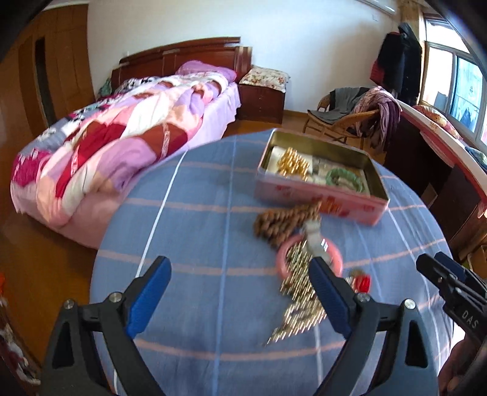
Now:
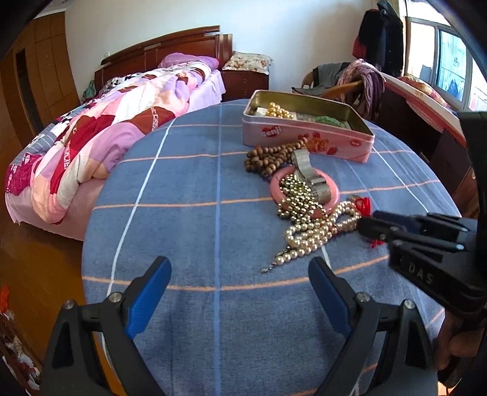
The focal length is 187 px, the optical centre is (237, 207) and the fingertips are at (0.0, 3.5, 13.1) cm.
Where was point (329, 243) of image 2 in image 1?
[323, 321]
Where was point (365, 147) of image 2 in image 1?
[377, 212]
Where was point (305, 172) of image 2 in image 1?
[313, 245]
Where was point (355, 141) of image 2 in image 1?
[368, 207]
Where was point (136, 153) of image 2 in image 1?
[144, 192]
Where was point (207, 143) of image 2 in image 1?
[217, 193]
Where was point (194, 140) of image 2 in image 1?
[204, 187]
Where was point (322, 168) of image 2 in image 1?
[330, 236]
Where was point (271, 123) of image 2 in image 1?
[285, 184]
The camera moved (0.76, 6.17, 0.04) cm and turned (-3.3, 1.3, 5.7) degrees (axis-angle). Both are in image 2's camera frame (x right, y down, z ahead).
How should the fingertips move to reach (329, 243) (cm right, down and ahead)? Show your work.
In image 1: (323, 321)
Lens distortion: too large to triangulate
Estimated depth ≈ 15.3 cm
Right of the camera ≈ 8.3 cm
Down from the camera ≈ 3.3 cm
Offset = (right, down, depth) - fingertips = (8.3, 3.3, 15.3) - (0.0, 3.5, 13.1) = (8.3, -0.2, 2.2) cm
Would closing now pinch that exact spot? no
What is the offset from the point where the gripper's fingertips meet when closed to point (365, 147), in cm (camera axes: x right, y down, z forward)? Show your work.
In image 1: (377, 212)
Lens distortion: too large to triangulate
Estimated depth ≈ 21.4 cm
Right of the camera ≈ 18.5 cm
Down from the camera ≈ -8.7 cm
Offset = (right, down, depth) - fingertips = (18.5, -8.7, 21.4) - (0.0, 3.5, 13.1) = (18.5, -12.2, 8.3) cm
Would closing now pinch that exact spot? no
